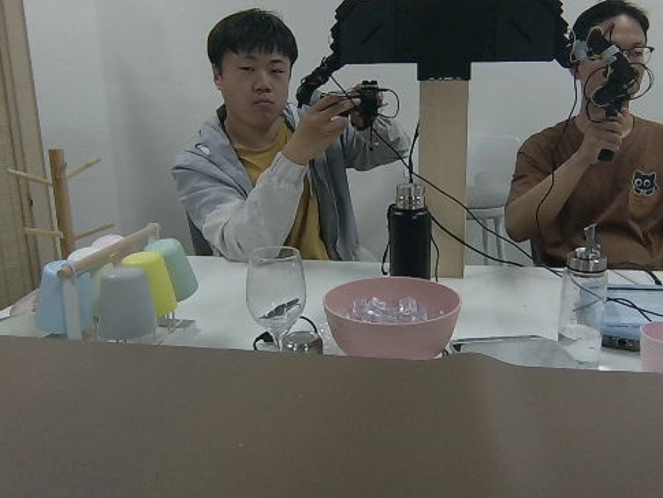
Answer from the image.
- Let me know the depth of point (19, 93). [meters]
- 1.945 m.
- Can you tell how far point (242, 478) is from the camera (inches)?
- 19.9 in.
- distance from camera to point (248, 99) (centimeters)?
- 143.9 cm.
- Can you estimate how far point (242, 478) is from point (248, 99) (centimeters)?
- 107.3 cm.
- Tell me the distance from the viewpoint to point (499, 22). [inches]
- 44.7 in.
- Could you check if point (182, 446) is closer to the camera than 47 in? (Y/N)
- Y.
